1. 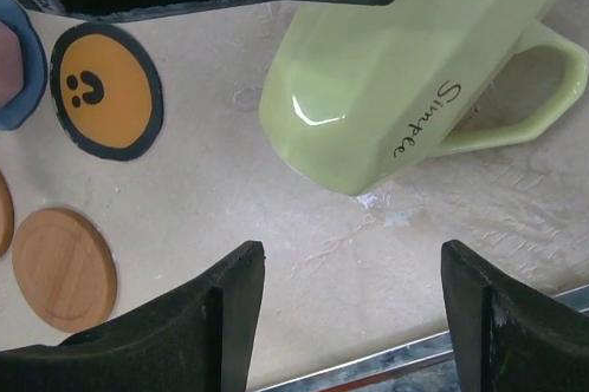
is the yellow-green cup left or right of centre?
Right
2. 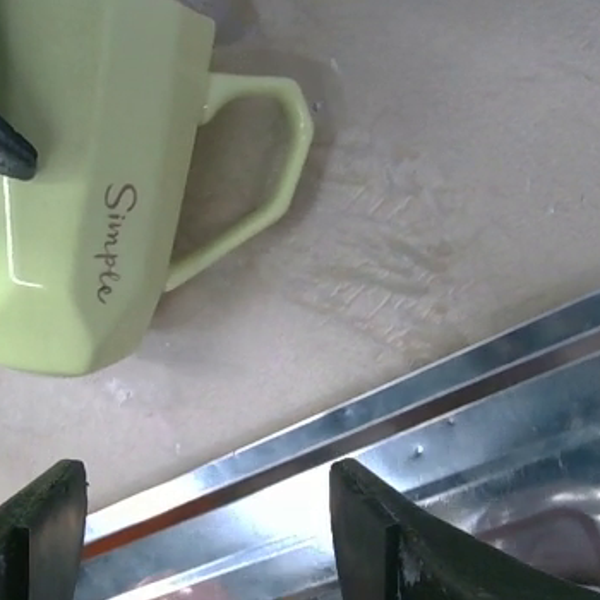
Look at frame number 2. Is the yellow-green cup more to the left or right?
Left
